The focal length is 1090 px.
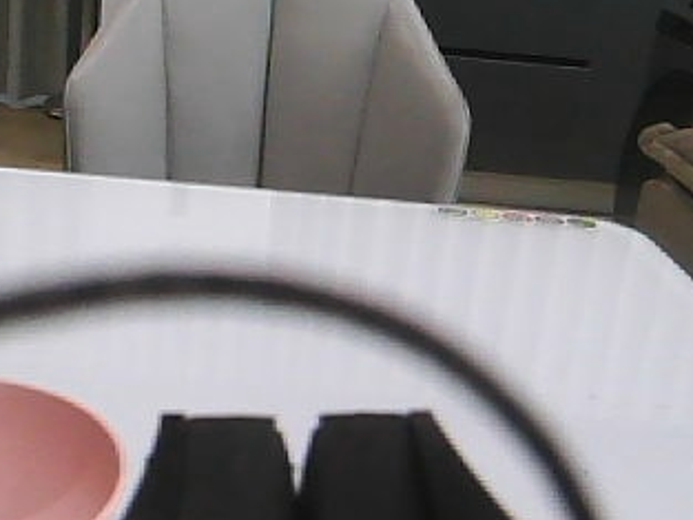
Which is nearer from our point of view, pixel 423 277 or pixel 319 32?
pixel 423 277

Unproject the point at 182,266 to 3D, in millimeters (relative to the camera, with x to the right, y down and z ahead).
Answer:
(-113, 5, 746)

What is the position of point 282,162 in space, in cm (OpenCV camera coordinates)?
(-8.2, -12.5, 138.8)

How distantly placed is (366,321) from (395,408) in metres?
0.112

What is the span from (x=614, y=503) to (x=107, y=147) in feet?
2.856

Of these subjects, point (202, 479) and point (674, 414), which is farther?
point (674, 414)

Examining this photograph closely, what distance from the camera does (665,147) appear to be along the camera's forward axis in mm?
1787

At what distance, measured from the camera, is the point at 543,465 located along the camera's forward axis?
22.04 inches

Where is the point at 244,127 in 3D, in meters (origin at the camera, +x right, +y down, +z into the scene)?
(-0.130, -0.169, 1.376)

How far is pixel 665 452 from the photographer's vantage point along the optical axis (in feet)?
1.930

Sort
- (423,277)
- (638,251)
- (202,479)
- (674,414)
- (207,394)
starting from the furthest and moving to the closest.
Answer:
(638,251) → (423,277) → (674,414) → (207,394) → (202,479)

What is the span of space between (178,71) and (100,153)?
15.3 cm

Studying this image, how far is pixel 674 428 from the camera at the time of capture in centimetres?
61.7

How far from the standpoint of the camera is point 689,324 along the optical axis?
0.767m

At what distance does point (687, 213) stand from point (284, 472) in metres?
1.672

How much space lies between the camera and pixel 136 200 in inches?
34.06

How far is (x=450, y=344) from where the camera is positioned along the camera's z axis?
68.5cm

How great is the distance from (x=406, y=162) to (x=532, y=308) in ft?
1.920

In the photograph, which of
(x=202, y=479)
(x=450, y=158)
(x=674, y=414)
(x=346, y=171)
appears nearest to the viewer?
(x=202, y=479)

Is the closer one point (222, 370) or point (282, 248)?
point (222, 370)

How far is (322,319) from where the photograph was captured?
692 millimetres

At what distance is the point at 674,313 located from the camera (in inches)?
30.76

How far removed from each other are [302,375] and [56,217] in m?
0.284
